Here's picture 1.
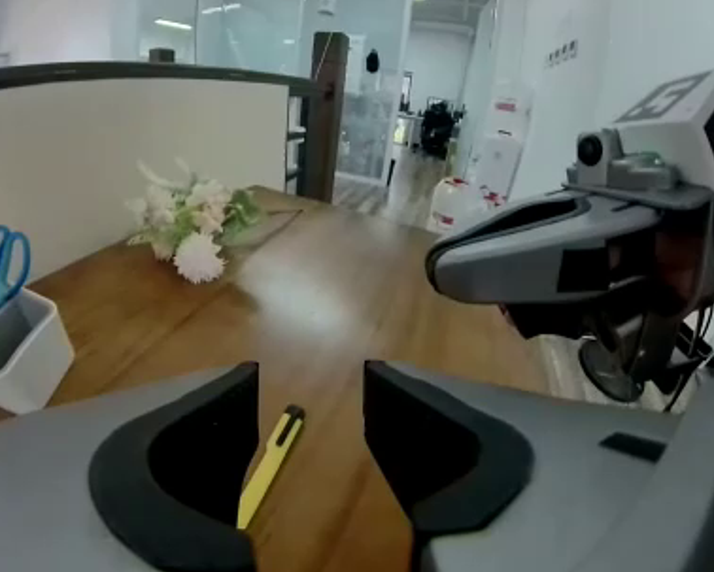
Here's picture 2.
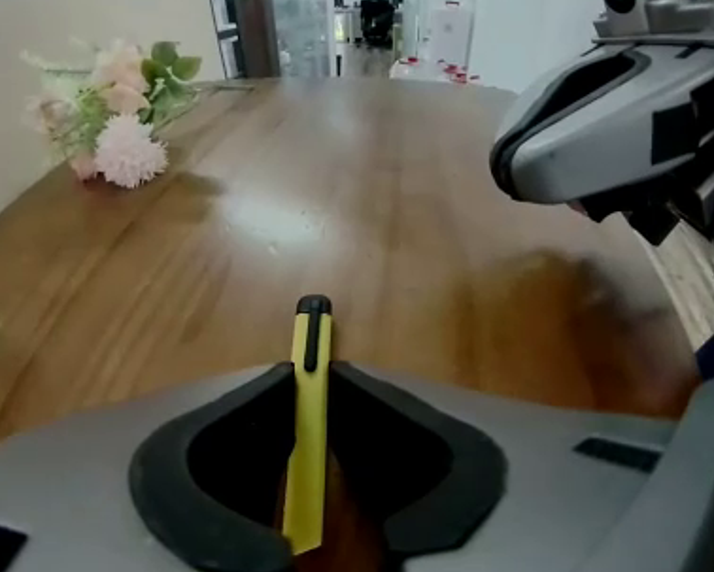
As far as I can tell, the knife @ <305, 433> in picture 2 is 11.0 cm from the camera.
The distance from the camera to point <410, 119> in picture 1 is 376.9 cm.
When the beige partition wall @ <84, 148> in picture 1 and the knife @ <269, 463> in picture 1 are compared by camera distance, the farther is the beige partition wall.
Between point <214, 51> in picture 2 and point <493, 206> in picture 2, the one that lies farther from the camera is point <214, 51> in picture 2.
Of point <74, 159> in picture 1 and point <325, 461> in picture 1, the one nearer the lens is point <325, 461> in picture 1.
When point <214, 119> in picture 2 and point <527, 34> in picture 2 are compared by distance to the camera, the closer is point <214, 119> in picture 2.
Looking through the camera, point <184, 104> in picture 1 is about 39.7 cm away.
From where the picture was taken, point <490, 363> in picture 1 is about 30.2 cm away.
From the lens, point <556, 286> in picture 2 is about 15.1 cm away.
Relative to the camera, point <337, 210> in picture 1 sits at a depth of 57.2 cm.
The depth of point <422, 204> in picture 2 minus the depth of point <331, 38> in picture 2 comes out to -204.2 cm.
